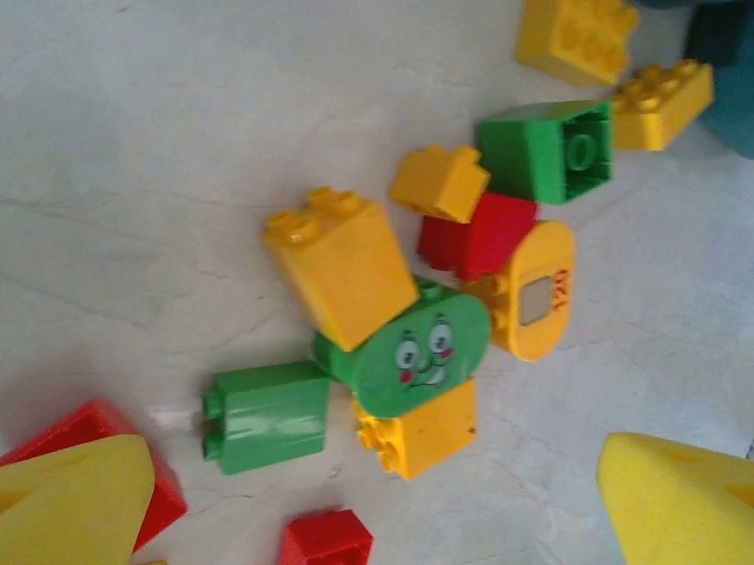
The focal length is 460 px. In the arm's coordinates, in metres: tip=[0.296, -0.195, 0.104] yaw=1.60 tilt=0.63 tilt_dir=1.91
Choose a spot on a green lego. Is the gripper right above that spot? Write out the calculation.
Green lego: pixel (265, 412)
Going straight down, the gripper lands at: (233, 333)
Gap right in the picture ≈ 0.004 m
Gap up in the picture ≈ -0.025 m
Picture right, in the arm's axes = (cos(yaw), sin(yaw)) = (cos(1.60), sin(1.60)) = (-0.029, 1.000)
Picture up, in the arm's axes = (-sin(yaw), cos(yaw)) = (-1.000, -0.029)
Move = gap right · picture right + gap up · picture up = 0.004 · (-0.029, 1.000) + (-0.025) · (-1.000, -0.029) = (0.025, 0.005) m
New position = tip + move = (0.296, -0.195) + (0.025, 0.005) = (0.321, -0.190) m
Distance to move = √(0.025² + 0.005²) = 0.025 m
Lined up (within 0.02 m)? 0.025 ≥ 0.02, so no
